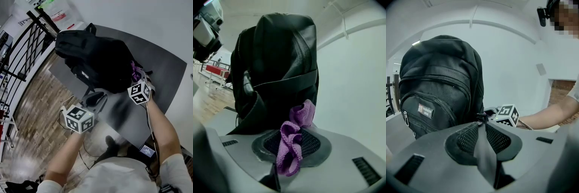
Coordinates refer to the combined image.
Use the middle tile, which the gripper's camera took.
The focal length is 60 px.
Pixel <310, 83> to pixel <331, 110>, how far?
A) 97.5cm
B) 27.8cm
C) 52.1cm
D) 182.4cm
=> C)
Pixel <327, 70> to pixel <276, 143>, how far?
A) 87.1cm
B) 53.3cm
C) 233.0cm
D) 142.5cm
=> A)
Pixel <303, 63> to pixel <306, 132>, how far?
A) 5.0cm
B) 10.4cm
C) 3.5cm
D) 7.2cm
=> B)
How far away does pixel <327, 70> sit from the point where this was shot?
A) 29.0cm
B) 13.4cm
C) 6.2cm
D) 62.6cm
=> D)
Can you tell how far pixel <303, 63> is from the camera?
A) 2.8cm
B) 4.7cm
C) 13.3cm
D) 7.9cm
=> D)
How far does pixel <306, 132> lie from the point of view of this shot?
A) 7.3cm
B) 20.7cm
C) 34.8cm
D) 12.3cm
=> A)
